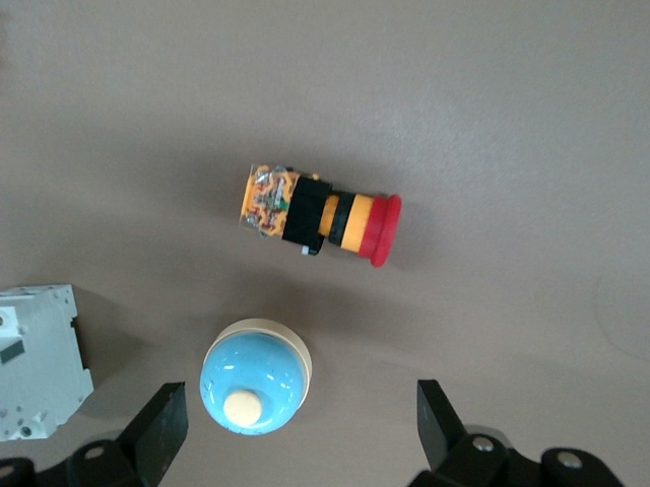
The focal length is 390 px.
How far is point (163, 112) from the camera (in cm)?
21.2
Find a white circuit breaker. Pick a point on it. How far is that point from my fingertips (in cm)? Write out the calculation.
Where the fingertips would meet: pixel (301, 388), depth ≈ 16.4 cm
White circuit breaker: pixel (36, 355), depth ≈ 20.6 cm
Forward = object depth − fingertip depth = 20.6 − 16.4 = 4.2 cm
Right of the fingertips ≈ -14.3 cm
Down from the fingertips ≈ -0.1 cm
Total distance = √(forward² + right² + down²) = √(4.2² + (-14.3)² + (-0.1)²) = 14.9 cm
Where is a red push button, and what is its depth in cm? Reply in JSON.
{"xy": [320, 215], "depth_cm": 19.1}
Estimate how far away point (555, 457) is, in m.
0.097
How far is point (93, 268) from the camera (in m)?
0.233
